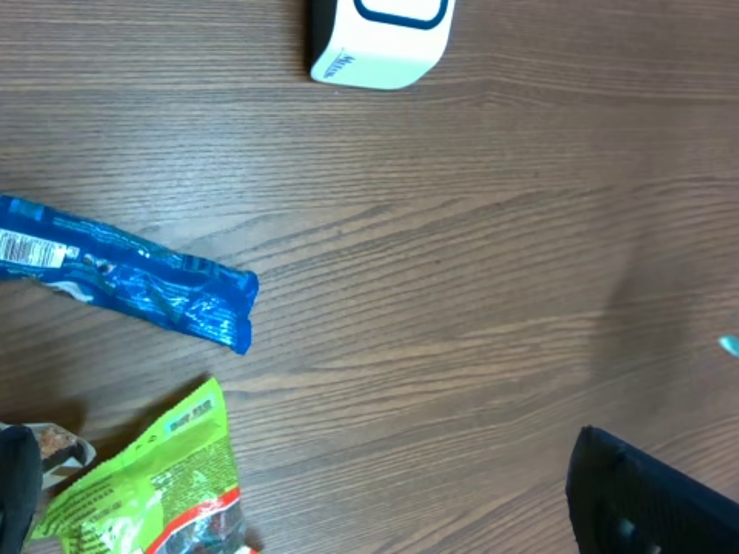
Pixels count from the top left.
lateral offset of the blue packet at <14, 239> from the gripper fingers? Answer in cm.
16 centimeters to the left or so.
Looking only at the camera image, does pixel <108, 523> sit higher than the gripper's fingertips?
No.
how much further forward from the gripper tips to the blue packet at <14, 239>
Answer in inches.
Roughly 8 inches.
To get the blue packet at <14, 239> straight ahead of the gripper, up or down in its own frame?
Move down.
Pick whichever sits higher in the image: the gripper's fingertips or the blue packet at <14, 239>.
In the image, the blue packet at <14, 239> appears higher than the gripper's fingertips.
